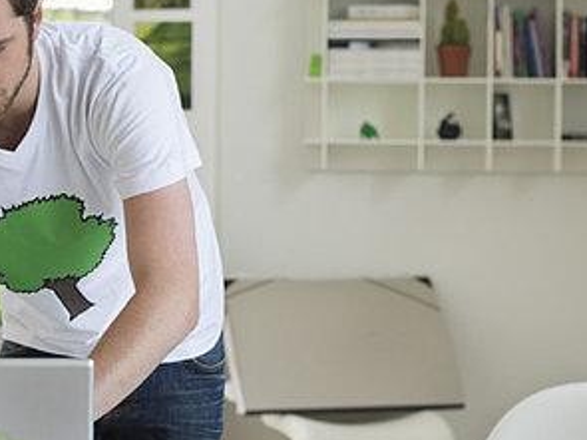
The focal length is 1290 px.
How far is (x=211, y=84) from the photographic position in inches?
165

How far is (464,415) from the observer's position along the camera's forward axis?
4283 millimetres

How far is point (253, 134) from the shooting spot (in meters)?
4.25

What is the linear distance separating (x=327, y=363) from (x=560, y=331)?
34.1 inches

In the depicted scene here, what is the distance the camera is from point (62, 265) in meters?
1.98

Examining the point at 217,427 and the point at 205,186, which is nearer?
the point at 217,427

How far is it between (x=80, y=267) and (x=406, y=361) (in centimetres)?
212

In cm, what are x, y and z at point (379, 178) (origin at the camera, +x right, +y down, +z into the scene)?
(28, -14, 426)

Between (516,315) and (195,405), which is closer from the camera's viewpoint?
(195,405)

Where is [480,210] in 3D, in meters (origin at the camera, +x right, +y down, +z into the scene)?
(0.61, -0.03, 4.27)

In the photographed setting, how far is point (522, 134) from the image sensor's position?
4.29 metres

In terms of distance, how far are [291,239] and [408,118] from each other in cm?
56

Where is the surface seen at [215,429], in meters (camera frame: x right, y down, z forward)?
(-0.13, 0.34, 2.12)

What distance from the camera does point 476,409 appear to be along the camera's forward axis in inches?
168

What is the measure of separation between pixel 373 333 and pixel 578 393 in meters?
1.93

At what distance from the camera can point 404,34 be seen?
4157 millimetres

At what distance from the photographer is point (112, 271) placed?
2025 mm

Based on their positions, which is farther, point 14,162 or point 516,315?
point 516,315

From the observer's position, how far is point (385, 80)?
4.15m

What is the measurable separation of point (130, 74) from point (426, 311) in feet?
7.73

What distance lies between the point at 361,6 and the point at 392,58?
0.66 feet
